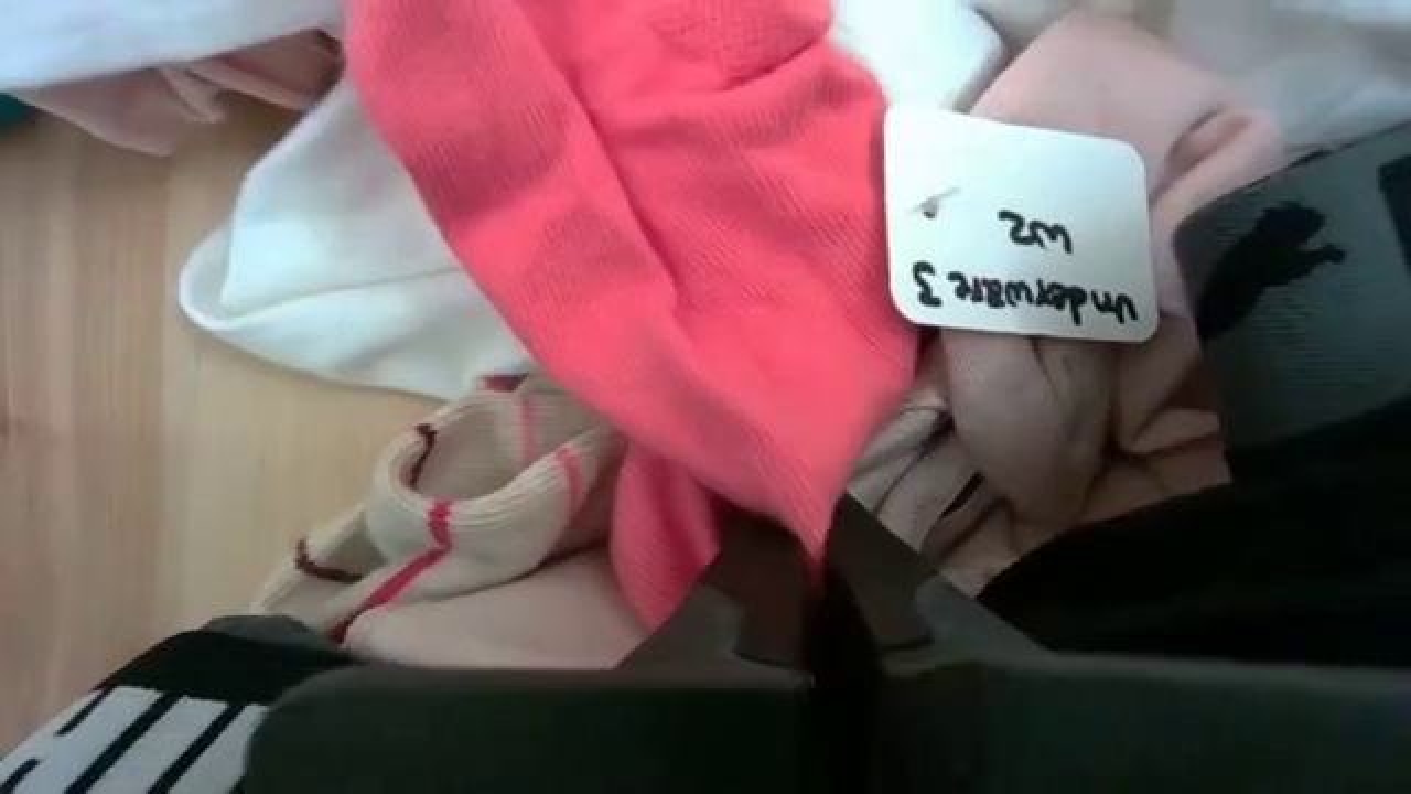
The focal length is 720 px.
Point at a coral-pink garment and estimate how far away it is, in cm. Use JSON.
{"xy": [660, 243], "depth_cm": 10.1}
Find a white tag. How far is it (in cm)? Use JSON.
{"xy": [1019, 226], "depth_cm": 11.2}
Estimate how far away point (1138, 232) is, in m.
0.118
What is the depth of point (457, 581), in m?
0.104
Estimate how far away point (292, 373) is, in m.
0.135
